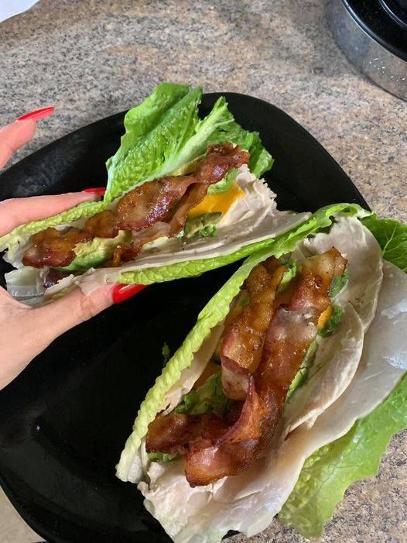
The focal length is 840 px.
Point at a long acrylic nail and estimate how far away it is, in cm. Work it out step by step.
Location: (37, 114)
Edges: (17, 120), (54, 109)
Apparent size = √((54 - 17)² + (120 - 109)²) = 39 px
Real size ≈ 2.4 cm
Depth = focal length · real size / apparent size = 840 · 2.4 / 39 = 51.7 cm
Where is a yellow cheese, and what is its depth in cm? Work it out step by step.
Location: (217, 201)
Edges: (188, 215), (242, 190)
Apparent size = √((242 - 188)² + (215 - 190)²) = 60 px
Real size ≈ 3.5 cm
Depth = focal length · real size / apparent size = 840 · 3.5 / 60 = 49.0 cm
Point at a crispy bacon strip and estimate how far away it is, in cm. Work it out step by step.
Location: (268, 373)
Edges: (200, 485), (333, 248)
Apparent size = √((333 - 200)² + (485 - 248)²) = 272 px
Real size ≈ 14.6 cm
Depth = focal length · real size / apparent size = 840 · 14.6 / 272 = 45.1 cm
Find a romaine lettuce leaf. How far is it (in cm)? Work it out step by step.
Location: (210, 320)
Edges: (117, 473), (337, 204)
Apparent size = √((337 - 117)² + (473 - 204)²) = 348 px
Real size ≈ 18.9 cm
Depth = focal length · real size / apparent size = 840 · 18.9 / 348 = 45.6 cm
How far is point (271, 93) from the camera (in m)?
0.578
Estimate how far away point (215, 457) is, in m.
0.437
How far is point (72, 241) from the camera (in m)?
0.483
